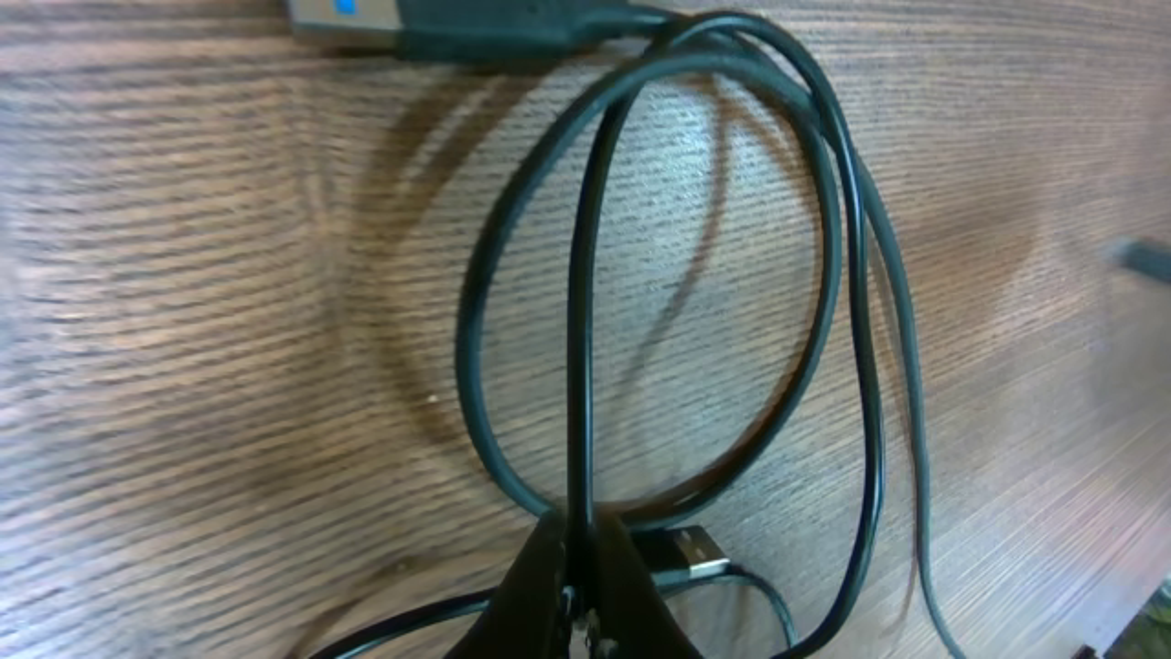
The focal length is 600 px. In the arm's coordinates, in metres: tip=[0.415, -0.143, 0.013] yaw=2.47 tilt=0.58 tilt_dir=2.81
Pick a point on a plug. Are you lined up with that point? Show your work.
Plug: pixel (436, 30)
Where the gripper would land: (515, 476)
Error right in the image ≈ -0.013 m
Error up in the image ≈ 0.076 m
Image right, in the arm's axes = (cos(yaw), sin(yaw)) = (cos(2.47), sin(2.47)) = (-0.783, 0.622)
Image up, in the arm's axes = (-sin(yaw), cos(yaw)) = (-0.622, -0.783)
Move = error right × image right + error up × image up = -0.013 × (-0.783, 0.622) + 0.076 × (-0.622, -0.783) = (-0.037, -0.068) m
Goal = tip + move = (0.415, -0.143) + (-0.037, -0.068) = (0.378, -0.211) m
Length of the move = √((-0.037)² + (-0.068)²) = 0.077 m
Lined up (within 0.02 m)? 0.077 ≥ 0.02, so no
